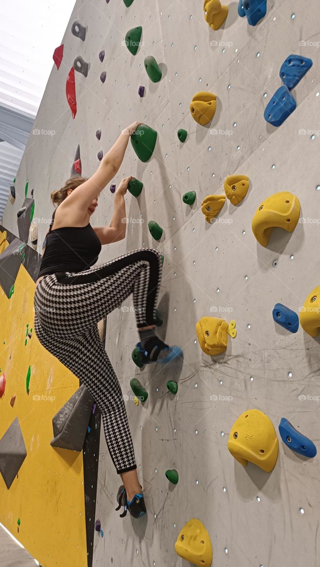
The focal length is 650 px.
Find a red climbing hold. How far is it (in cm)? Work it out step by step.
Position in the image: (71, 92)
Edges: (71, 67), (72, 117)
Apparent size = √((72 - 71)² + (117 - 67)²) = 50 px
Physical size ≈ 36.2 cm
Depth = focal length × physical size / apparent size = 650 × 36.2 / 50 = 470.6 cm
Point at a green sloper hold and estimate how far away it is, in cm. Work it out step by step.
Position in the image: (144, 141)
Edges: (143, 161), (145, 124)
Apparent size = √((145 - 143)² + (161 - 124)²) = 37 px
Physical size ≈ 19.1 cm
Depth = focal length × physical size / apparent size = 650 × 19.1 / 37 = 335.5 cm
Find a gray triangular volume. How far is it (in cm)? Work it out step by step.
Position in the image: (72, 421)
Edges: (62, 448), (85, 386)
Apparent size = √((85 - 62)² + (448 - 386)²) = 66 px
Physical size ≈ 39.3 cm
Depth = focal length × physical size / apparent size = 650 × 39.3 / 66 = 387.0 cm
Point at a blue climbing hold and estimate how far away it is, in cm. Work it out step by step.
Position in the image: (279, 106)
Edges: (271, 123), (288, 89)
Apparent size = √((288 - 271)² + (123 - 89)²) = 38 px
Physical size ≈ 14.8 cm
Depth = focal length × physical size / apparent size = 650 × 14.8 / 38 = 253.2 cm
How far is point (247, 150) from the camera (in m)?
2.667
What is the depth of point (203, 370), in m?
2.785
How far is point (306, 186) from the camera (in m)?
2.391
